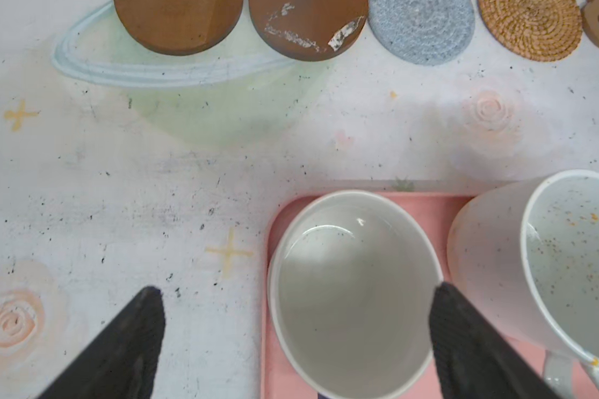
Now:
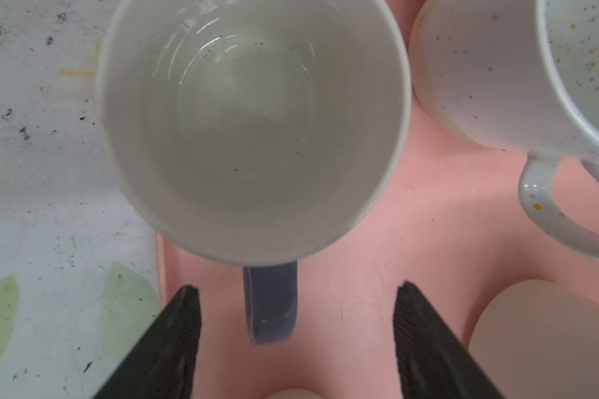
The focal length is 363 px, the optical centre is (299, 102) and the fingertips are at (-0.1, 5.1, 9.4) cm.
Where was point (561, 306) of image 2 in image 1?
out of view
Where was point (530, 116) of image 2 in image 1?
[532, 324]
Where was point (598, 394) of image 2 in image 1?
out of view
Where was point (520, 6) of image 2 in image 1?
[512, 248]
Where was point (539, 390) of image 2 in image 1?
out of view
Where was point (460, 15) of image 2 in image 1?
[478, 240]
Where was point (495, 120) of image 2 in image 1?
[511, 321]
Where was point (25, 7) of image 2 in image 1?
[191, 203]
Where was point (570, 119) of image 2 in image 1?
[556, 333]
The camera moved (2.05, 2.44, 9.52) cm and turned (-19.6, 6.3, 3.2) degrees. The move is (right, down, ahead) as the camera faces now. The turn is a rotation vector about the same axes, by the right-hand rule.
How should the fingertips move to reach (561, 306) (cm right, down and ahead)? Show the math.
Same point in image 1: out of view, so can't triangulate
Depth by eye ≈ 17.6 cm
Right of the camera ≈ 12.8 cm
Down from the camera ≈ 9.3 cm
Offset = (right, down, depth) - fingertips = (12.8, 9.3, 17.6) - (-0.1, 5.1, 9.4) = (12.9, 4.2, 8.2) cm
Is that point where the fingertips would close? no
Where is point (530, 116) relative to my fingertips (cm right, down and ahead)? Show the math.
Same point in image 1: (532, 324)
Lens distortion: small
Corrected for the turn = (532, 324) rotated by (19.6, -6.3, -3.2) degrees = (462, 161)
Parallax in x = 462 - 530 = -68 px
Pixels from centre = 462 - 299 = 163 px
Depth = (focal length · move right - pixels from centre · move ahead) / parallax = (363 · 2.05 - 163 · 9.52) / (-68) = (744.15 - 1551.76) / (-68) = -807.61 / (-68) = 11.9 cm
Right of the camera = (x - centre x) · depth / focal length = (530 - 299) · 11.9 / 363 = 7.6 cm
Down from the camera = (y - centre y) · depth / focal length = (116 - 102) · 11.9 / 363 = 0.5 cm
Offset = (right, down, depth) - fingertips = (7.6, 0.5, 11.9) - (-0.1, 5.1, 9.4) = (7.7, -4.6, 2.5) cm
Is that point where the fingertips would close? no
